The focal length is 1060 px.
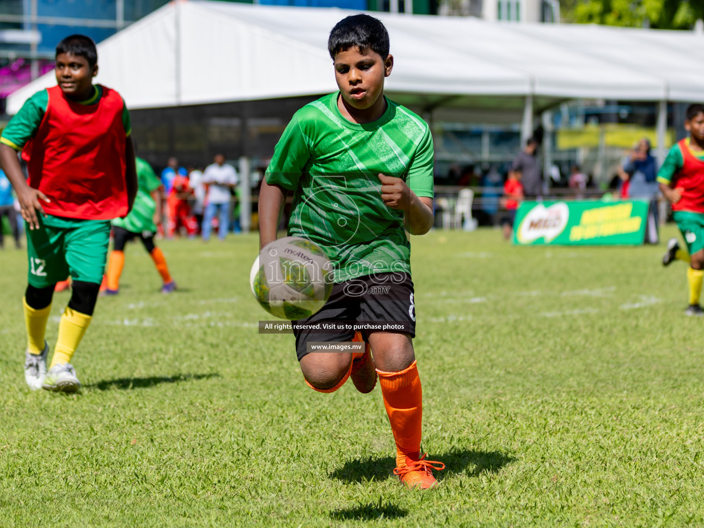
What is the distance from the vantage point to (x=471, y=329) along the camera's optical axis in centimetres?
877

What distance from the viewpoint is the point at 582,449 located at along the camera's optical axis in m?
4.69

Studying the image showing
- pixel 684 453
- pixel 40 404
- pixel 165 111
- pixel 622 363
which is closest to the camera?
pixel 684 453

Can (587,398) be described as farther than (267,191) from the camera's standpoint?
Yes

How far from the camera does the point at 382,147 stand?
404cm

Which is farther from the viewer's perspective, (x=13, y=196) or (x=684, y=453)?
(x=13, y=196)

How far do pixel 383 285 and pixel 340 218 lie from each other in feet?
1.01

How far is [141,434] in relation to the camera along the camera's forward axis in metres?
5.07

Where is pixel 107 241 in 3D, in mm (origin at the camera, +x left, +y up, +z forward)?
(1459, 135, 6293)

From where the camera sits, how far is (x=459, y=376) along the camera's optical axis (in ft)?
21.8

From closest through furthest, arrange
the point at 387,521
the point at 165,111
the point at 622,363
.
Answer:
the point at 387,521, the point at 622,363, the point at 165,111

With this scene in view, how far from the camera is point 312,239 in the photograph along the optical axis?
13.4 ft

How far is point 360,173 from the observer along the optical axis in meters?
4.05

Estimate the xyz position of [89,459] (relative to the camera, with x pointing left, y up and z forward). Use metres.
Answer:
(1.15, -0.85, 4.59)

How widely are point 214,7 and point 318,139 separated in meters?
21.6

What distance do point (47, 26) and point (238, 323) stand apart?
21181 millimetres

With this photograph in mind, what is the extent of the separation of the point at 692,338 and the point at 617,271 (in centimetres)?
616

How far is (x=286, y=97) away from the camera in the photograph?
81.8 feet

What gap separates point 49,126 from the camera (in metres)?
6.07

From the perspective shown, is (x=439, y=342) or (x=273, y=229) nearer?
(x=273, y=229)

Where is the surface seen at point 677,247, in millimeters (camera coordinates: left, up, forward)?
(-3295, 168, 10791)

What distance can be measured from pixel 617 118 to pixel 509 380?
30225 mm

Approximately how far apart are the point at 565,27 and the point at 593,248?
13.7 metres
